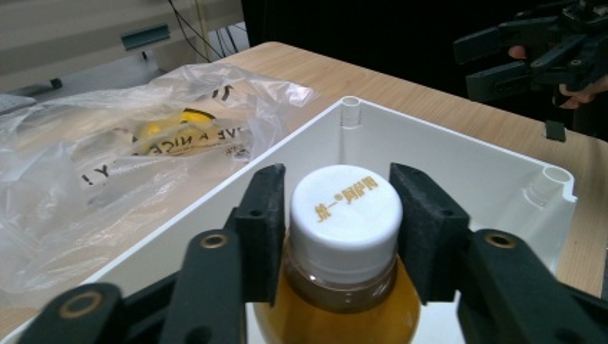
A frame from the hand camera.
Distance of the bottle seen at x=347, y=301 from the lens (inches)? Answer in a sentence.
The z-distance from the camera to the bottle seen at x=347, y=301 is 3.2in.
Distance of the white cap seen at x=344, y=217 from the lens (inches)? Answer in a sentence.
The z-distance from the camera to the white cap seen at x=344, y=217 is 3.1in.
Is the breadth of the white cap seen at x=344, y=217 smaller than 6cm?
yes
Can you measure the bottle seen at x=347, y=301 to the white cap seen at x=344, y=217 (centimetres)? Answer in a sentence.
Between the bottle seen at x=347, y=301 and the white cap seen at x=344, y=217, the distance is 2.3cm.
